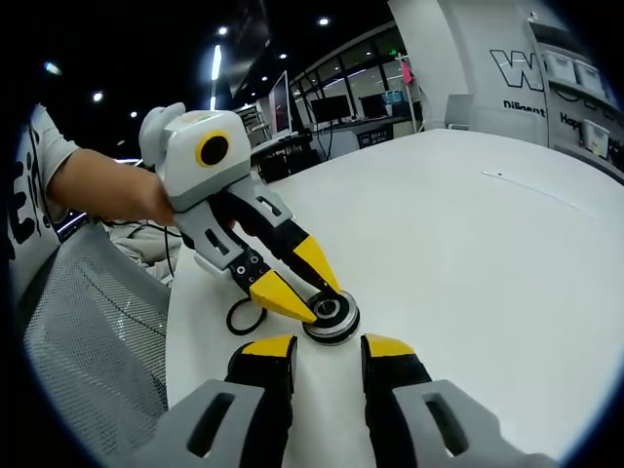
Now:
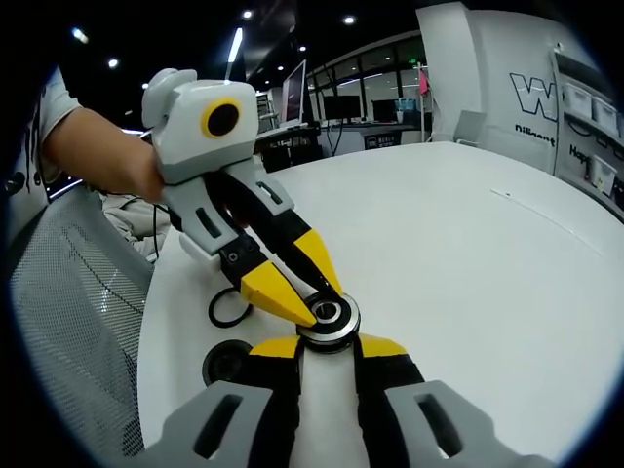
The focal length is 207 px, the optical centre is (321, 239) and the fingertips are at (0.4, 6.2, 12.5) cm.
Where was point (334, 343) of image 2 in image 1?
[335, 335]
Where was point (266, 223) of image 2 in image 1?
[269, 235]
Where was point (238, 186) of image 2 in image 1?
[240, 203]
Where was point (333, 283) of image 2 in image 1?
[331, 283]
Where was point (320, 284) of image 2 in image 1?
[320, 285]
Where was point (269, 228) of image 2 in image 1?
[272, 239]
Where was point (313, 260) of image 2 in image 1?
[311, 265]
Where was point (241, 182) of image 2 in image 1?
[242, 199]
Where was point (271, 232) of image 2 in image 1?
[274, 242]
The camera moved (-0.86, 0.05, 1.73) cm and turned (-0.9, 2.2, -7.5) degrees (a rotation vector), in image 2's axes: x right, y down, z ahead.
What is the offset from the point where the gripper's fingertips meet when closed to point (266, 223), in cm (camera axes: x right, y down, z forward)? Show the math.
Match in image 1: (269, 235)
Lens distortion: small
Corrected for the turn = (269, 235) rotated by (0.9, -2.2, 7.5) degrees = (262, 224)
Shift in x = 262 - 266 = -4 px, too small to triangulate
Depth by eye ≈ 13.9 cm
Right of the camera = (x - centre x) * depth / focal length = (266 - 321) * 13.9 / 207 = -3.7 cm
Down from the camera = (y - centre y) * depth / focal length = (223 - 239) * 13.9 / 207 = -1.1 cm
From the fingertips = (right, down, depth) - fingertips = (-3.7, -1.1, 13.9) - (0.4, 6.2, 12.5) = (-4.1, -7.3, 1.4) cm
Between the fingers? no
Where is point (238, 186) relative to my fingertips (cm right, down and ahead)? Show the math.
Match in image 1: (240, 203)
Lens distortion: small
Corrected for the turn = (240, 203) rotated by (0.9, -2.2, 7.5) degrees = (236, 188)
Shift in x = 236 - 238 = -2 px, too small to triangulate
Depth by eye ≈ 13.7 cm
Right of the camera ≈ -6.0 cm
Down from the camera ≈ -3.8 cm
From the fingertips = (right, down, depth) - fingertips = (-6.0, -3.8, 13.7) - (0.4, 6.2, 12.5) = (-6.4, -10.0, 1.2) cm
Between the fingers? no
